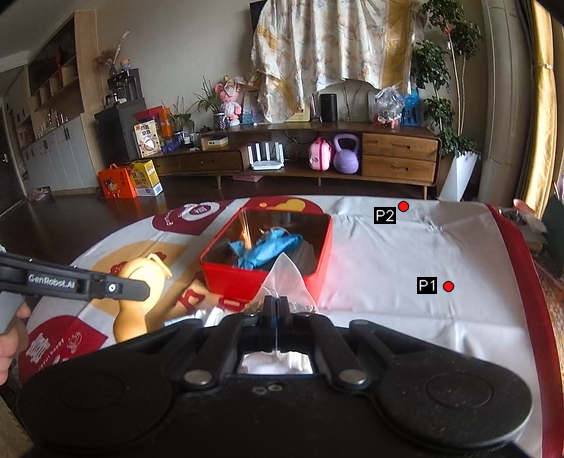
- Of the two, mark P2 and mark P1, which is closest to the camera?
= mark P1
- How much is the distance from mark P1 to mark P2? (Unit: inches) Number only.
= 11.0
